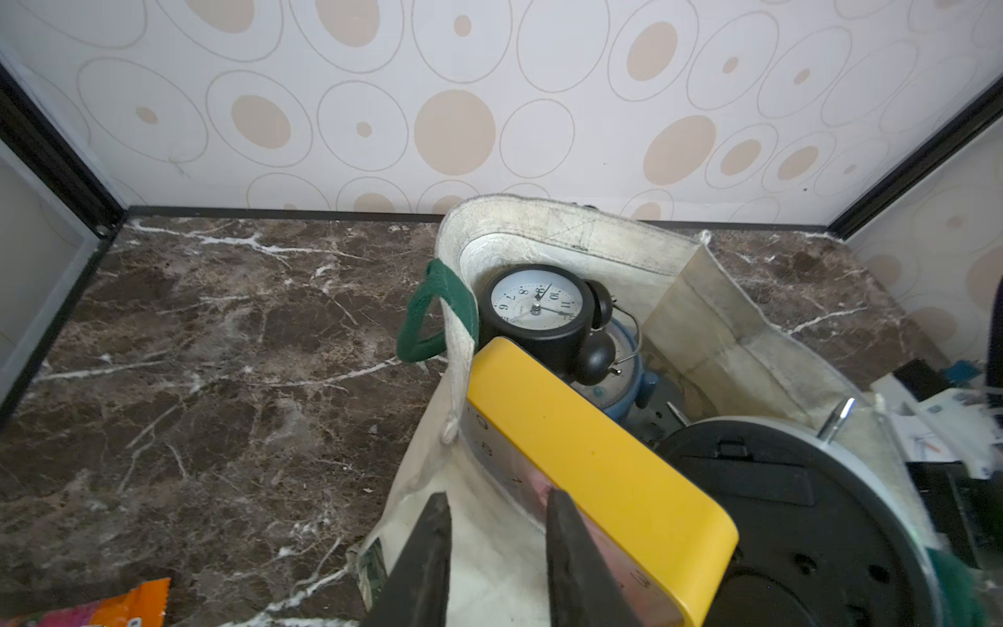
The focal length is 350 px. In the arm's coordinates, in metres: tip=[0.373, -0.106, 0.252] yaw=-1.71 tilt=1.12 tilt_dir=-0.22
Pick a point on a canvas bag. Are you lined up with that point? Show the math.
Canvas bag: at (757, 373)
Where the gripper would land if lowered vertically: (449, 567)
Offset right in the image: about 0.169 m
Offset up in the image: about 0.083 m
Image right, in the arm's axes = (cos(yaw), sin(yaw)) = (cos(-1.71), sin(-1.71)) = (-0.139, -0.990)
Image up, in the arm's axes = (-sin(yaw), cos(yaw)) = (0.990, -0.139)
Move = offset right * image right + offset up * image up = 0.169 * (-0.139, -0.990) + 0.083 * (0.990, -0.139) = (0.059, -0.179) m
Target = tip + move = (0.373, -0.106) + (0.059, -0.179) = (0.432, -0.285) m
Length of the move = sqrt(0.059^2 + (-0.179)^2) = 0.188 m
Lined up (within 0.02 m)? 0.188 >= 0.02, so no
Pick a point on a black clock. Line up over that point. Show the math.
Black clock: at (548, 310)
Where the gripper would land if lowered vertically: (449, 567)
Offset right in the image: about 0.048 m
Offset up in the image: about 0.130 m
Image right, in the arm's axes = (cos(yaw), sin(yaw)) = (cos(-1.71), sin(-1.71)) = (-0.139, -0.990)
Image up, in the arm's axes = (-sin(yaw), cos(yaw)) = (0.990, -0.139)
Move = offset right * image right + offset up * image up = 0.048 * (-0.139, -0.990) + 0.130 * (0.990, -0.139) = (0.122, -0.066) m
Target = tip + move = (0.373, -0.106) + (0.122, -0.066) = (0.495, -0.172) m
Length of the move = sqrt(0.122^2 + (-0.066)^2) = 0.139 m
Lined up before moving (within 0.02 m)? 0.139 >= 0.02, so no
